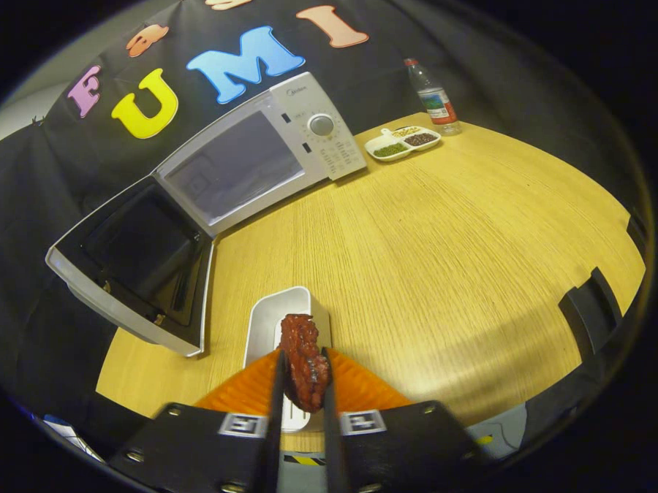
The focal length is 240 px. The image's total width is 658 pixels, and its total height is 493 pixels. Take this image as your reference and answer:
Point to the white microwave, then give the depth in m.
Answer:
(259, 158), 0.398 m

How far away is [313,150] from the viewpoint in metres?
0.368

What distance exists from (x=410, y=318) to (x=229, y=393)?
16.8 centimetres

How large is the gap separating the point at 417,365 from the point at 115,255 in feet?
1.120

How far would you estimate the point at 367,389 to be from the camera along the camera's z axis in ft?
0.301

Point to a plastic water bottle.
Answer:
[431, 97]

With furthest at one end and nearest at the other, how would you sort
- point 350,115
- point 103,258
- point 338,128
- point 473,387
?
1. point 350,115
2. point 338,128
3. point 103,258
4. point 473,387

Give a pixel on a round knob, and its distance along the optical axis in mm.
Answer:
[322, 125], 332 mm

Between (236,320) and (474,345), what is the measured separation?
28.4cm

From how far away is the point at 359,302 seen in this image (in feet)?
0.774

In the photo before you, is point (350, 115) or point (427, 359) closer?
point (427, 359)

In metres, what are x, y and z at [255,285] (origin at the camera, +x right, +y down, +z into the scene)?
(-0.105, 0.064, 0.329)

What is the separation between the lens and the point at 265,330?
0.217 m

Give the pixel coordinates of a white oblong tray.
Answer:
(274,318)

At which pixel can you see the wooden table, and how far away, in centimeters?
[457,264], 21.5 centimeters

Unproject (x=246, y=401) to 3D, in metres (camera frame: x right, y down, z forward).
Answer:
(-0.033, 0.075, 0.077)

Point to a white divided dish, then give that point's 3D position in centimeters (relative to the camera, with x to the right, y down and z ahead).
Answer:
(400, 149), at (13.6, -20.6, 39.8)

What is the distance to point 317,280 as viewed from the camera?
11.15 inches

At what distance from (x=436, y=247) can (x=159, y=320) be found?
328 mm

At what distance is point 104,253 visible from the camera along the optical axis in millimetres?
182

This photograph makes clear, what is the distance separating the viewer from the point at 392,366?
0.569ft

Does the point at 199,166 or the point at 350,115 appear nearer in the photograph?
the point at 199,166

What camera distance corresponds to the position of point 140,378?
0.271 metres
